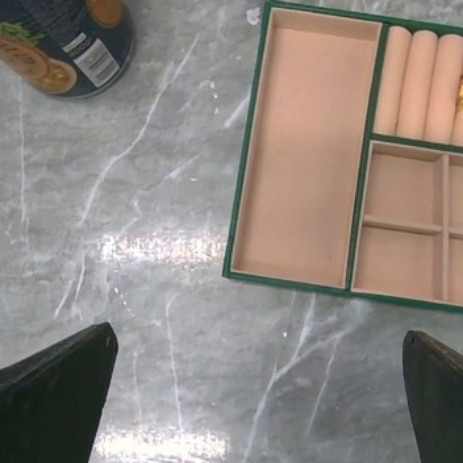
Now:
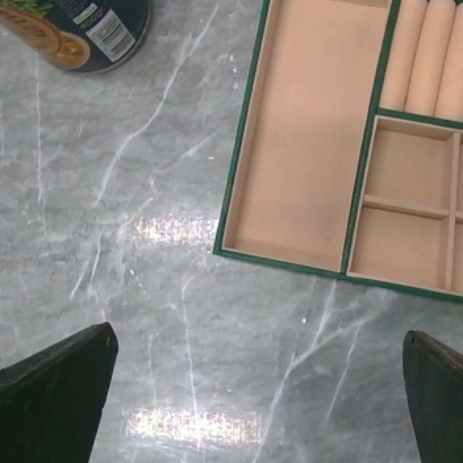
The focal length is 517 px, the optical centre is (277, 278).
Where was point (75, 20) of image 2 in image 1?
[65, 48]
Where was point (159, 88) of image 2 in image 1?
[142, 113]
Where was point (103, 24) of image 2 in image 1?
[90, 52]
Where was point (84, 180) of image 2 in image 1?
[68, 201]
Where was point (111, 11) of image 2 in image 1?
[98, 40]
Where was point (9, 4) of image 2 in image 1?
[3, 34]
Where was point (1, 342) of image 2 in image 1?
out of view
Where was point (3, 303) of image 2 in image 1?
out of view
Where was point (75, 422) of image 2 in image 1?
on the gripper
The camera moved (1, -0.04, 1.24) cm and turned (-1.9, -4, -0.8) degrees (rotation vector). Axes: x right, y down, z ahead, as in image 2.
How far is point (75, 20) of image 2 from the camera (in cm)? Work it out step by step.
Match in image 1: (65, 48)
Lens distortion: small
Without the rotation = (65, 48) rotated by (1.9, 4, 0.8) degrees = (106, 31)
Shift in x = 106 - 75 = 31 px
Pixels from centre = 106 - 277 = -171 px
Depth = (focal length * move right - pixels from centre * move ahead) / shift = (517 * 1 - (-171) * 1.24) / 31 = (517 - (-212.04)) / 31 = 729.04 / 31 = 23.5 cm
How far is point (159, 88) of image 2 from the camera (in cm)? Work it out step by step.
Match in image 1: (142, 113)
Lens distortion: small
Without the rotation = (142, 113) rotated by (1.9, 4, 0.8) degrees = (181, 95)
Shift in x = 181 - 159 = 22 px
Pixels from centre = 181 - 277 = -96 px
Depth = (focal length * move right - pixels from centre * move ahead) / shift = (517 * 1 - (-96) * 1.24) / 22 = (517 - (-119.04)) / 22 = 636.04 / 22 = 28.9 cm
